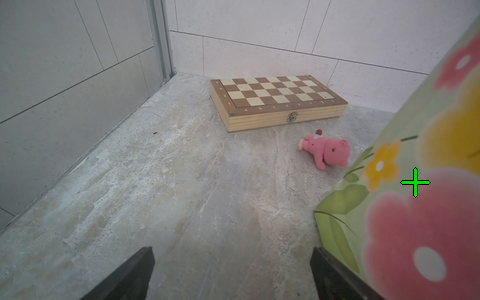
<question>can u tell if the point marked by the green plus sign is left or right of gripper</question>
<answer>right</answer>
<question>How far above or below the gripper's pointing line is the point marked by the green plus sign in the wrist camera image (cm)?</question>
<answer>4.1 centimeters up</answer>
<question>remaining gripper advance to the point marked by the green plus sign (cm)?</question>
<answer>roughly 0.8 centimeters</answer>
